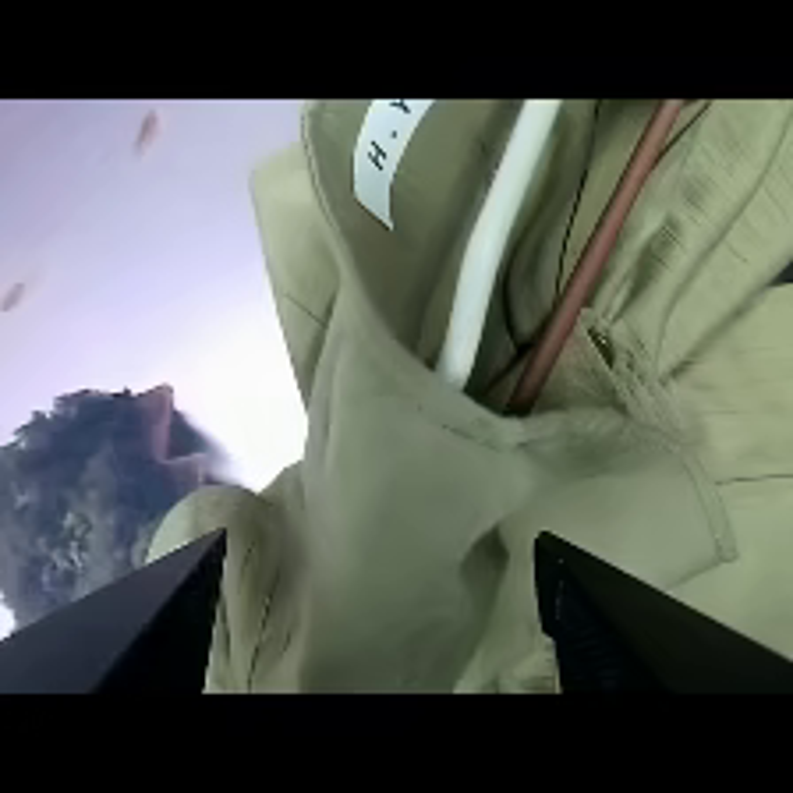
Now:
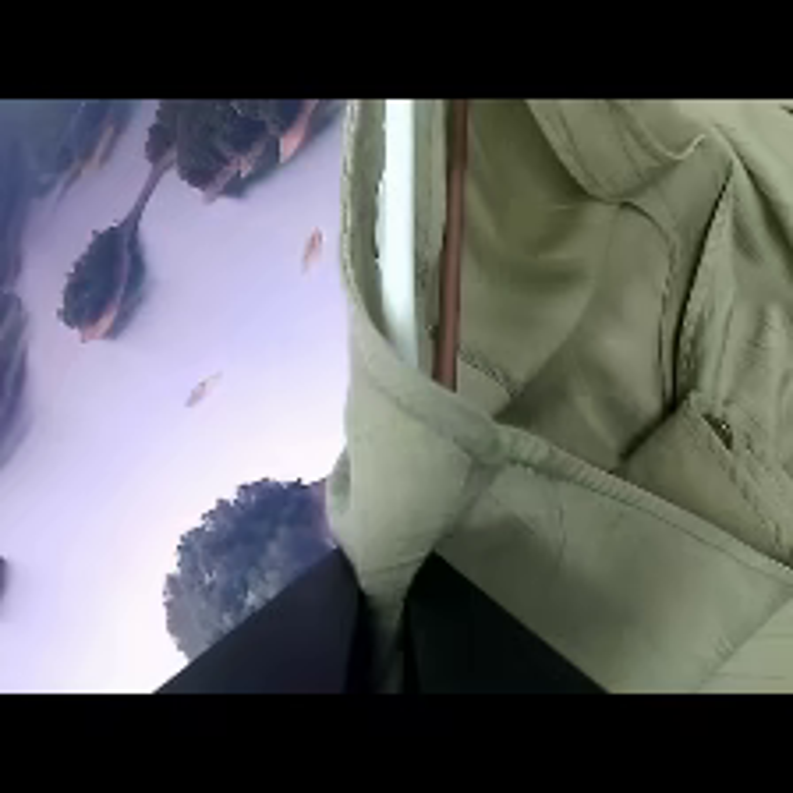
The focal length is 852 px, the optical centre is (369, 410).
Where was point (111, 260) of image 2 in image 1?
out of view
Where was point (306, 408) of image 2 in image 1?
[135, 312]
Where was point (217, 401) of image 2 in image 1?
[31, 300]
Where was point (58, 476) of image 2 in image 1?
out of view
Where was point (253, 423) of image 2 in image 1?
[73, 326]
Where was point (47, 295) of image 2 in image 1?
out of view
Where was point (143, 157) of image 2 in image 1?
out of view
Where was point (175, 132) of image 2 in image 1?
out of view
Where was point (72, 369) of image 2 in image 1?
out of view
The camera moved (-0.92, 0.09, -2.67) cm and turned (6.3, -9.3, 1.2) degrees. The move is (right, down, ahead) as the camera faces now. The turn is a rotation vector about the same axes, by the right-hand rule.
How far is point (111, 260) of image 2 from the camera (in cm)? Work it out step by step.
Same point in image 1: out of view, so can't triangulate
Depth ≈ 40.4 cm
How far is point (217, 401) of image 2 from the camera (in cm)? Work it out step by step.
Same point in image 1: (31, 300)
Lens distortion: small
With the camera's turn undone = (31, 300) rotated by (-6.3, 9.3, -1.2) degrees = (183, 403)
Parallax in x = 183 - 217 = -34 px
Pixels from centre = 183 - 369 = -186 px
Depth = (focal length × move right - pixels from centre × move ahead) / parallax = (852 × (-0.92) - (-186) × (-2.67)) / (-34) = (-783.84 - 496.62) / (-34) = -1280.46 / (-34) = 37.7 cm
